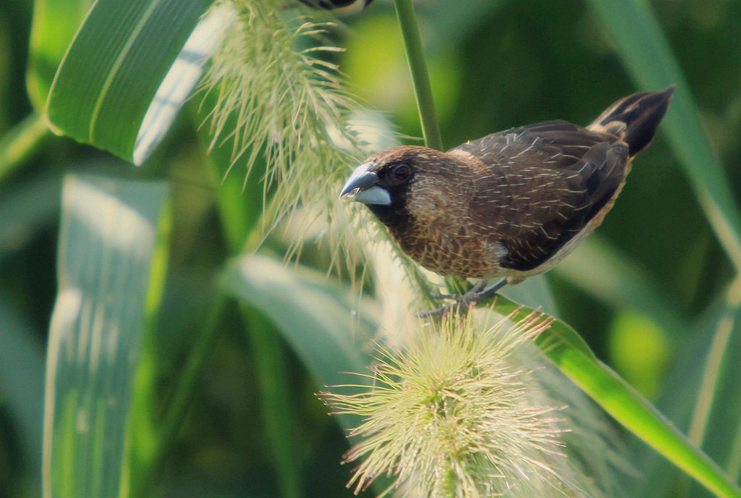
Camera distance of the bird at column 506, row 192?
23.1 centimetres from the camera.
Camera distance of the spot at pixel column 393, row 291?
22.2 centimetres from the camera.
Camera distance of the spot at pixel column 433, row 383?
18.4 centimetres from the camera.
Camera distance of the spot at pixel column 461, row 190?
22.1 centimetres from the camera.
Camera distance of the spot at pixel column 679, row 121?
26.4 centimetres from the camera.
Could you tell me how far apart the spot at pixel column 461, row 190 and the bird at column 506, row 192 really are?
Estimated: 1.7 centimetres.
